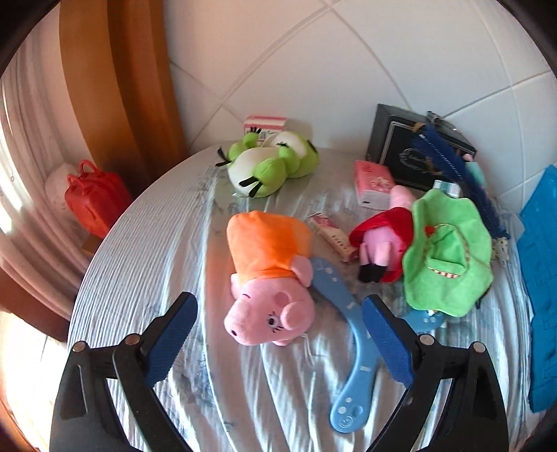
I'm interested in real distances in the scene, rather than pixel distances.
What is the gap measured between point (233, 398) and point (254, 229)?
0.224 m

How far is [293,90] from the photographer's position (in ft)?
1.520

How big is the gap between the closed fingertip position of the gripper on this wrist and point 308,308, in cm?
12.8

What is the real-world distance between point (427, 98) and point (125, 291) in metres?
0.812

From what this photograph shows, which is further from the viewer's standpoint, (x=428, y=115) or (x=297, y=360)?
(x=428, y=115)

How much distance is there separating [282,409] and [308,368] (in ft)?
0.213

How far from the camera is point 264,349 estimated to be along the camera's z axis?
0.816ft

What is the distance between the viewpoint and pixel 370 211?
0.416 metres

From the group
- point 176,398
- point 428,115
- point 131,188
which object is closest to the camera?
point 176,398

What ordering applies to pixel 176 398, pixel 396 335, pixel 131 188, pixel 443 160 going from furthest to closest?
pixel 131 188 > pixel 443 160 > pixel 176 398 > pixel 396 335

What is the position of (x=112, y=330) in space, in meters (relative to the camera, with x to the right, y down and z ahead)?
(-0.270, 0.157, 0.247)

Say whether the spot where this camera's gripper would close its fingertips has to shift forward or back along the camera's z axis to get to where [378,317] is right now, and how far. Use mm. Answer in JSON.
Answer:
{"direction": "back", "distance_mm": 42}

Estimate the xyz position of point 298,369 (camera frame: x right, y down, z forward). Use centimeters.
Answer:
(2.6, 17.1, 23.4)

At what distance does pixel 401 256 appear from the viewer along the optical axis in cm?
26.6

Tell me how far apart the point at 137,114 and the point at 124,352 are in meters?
0.651

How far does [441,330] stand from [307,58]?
0.637m

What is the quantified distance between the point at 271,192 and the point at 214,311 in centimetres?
23.6

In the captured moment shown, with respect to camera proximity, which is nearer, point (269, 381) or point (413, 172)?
point (269, 381)

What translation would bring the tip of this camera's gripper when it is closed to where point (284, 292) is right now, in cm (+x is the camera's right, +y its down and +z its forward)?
(0.8, 3.0, 10.5)

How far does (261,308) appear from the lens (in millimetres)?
219

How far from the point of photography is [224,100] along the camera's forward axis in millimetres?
510

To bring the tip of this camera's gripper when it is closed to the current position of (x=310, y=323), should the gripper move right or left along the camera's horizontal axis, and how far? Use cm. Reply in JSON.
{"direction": "right", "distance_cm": 4.0}

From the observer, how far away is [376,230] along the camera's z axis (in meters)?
0.284

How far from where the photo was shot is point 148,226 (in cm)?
38.7

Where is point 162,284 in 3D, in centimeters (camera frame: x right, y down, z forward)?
(-18.9, 8.1, 30.8)

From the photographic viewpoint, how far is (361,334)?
0.253 metres

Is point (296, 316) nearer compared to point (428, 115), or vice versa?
point (296, 316)
